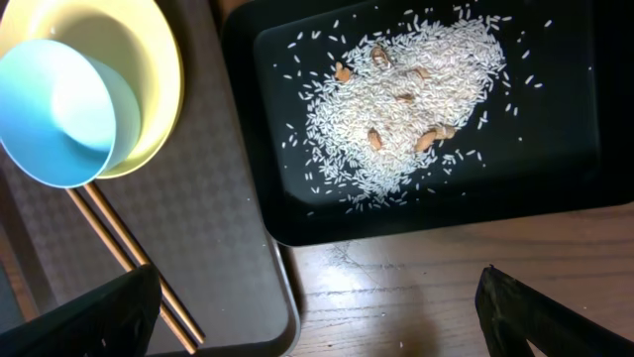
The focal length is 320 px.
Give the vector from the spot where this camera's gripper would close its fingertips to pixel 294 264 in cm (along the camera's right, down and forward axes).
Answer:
(-1.8, 4.8, 21.3)

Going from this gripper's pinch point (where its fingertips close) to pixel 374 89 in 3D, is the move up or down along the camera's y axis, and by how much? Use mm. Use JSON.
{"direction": "up", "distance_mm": 104}

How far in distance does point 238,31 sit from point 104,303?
0.741ft

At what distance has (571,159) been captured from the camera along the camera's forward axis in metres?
0.246

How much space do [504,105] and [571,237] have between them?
12.2cm

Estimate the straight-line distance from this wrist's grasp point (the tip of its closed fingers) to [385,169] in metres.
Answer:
0.191

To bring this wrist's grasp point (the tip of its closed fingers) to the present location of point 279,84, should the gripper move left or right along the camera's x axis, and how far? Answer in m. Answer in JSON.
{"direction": "left", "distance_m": 0.029}

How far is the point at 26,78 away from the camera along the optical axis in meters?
0.279

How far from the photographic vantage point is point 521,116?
0.806 feet

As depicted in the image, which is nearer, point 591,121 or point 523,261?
point 591,121

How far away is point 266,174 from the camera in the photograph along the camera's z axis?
0.896 feet

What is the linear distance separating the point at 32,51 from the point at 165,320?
0.916 ft

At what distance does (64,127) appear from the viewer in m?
0.312

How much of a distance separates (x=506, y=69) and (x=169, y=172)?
303 millimetres

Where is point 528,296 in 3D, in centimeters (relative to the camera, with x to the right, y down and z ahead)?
(5.1, 2.9, 7.6)

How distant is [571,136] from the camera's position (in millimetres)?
243

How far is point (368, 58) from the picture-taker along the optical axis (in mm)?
257

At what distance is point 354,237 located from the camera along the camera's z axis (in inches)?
9.87

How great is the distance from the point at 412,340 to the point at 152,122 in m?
0.319

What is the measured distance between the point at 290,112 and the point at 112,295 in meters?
0.221

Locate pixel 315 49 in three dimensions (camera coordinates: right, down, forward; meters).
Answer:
(0.001, -0.105, 0.263)

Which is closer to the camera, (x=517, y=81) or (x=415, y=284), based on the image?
(x=517, y=81)

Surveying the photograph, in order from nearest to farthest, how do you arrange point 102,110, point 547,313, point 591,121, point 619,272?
1. point 547,313
2. point 591,121
3. point 619,272
4. point 102,110

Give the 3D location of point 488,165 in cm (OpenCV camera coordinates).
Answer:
(14.1, -1.0, 25.7)

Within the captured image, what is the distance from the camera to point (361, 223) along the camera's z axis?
0.271 m

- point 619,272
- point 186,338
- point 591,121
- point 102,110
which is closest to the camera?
point 591,121
